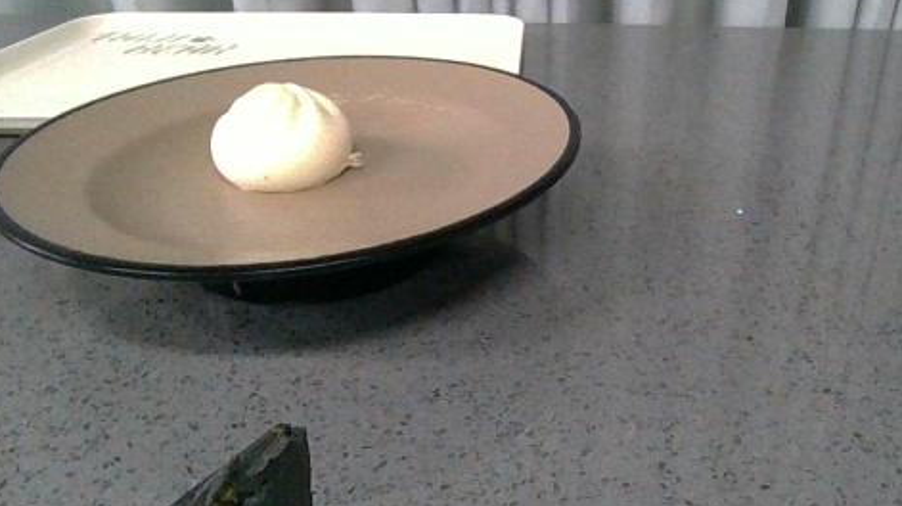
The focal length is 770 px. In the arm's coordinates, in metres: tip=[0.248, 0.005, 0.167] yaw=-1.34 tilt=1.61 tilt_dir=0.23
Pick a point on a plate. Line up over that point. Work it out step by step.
Plate: pixel (115, 190)
Spot straight below the gripper: below the picture
Error right in the picture ≈ -0.182 m
Error up in the picture ≈ 0.206 m
Picture right, in the arm's axes = (cos(yaw), sin(yaw)) = (cos(-1.34), sin(-1.34)) = (0.229, -0.973)
Picture up, in the arm's axes = (-sin(yaw), cos(yaw)) = (0.973, 0.229)
Move = error right × picture right + error up × picture up = -0.182 × (0.229, -0.973) + 0.206 × (0.973, 0.229) = (0.159, 0.224) m
New position = tip + move = (0.248, 0.005) + (0.159, 0.224) = (0.407, 0.229) m
Distance to move = √(0.159² + 0.224²) = 0.275 m
Lined up before the move (within 0.02 m)? 0.275 ≥ 0.02, so no
